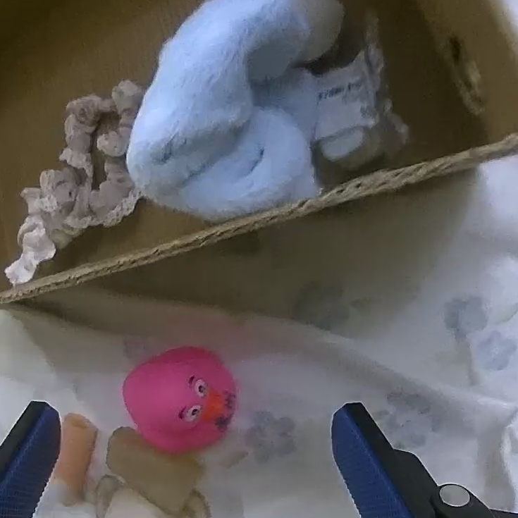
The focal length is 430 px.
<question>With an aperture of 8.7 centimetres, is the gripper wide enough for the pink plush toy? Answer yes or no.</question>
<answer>Yes</answer>
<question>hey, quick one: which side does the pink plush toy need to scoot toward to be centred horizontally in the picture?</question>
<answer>right</answer>
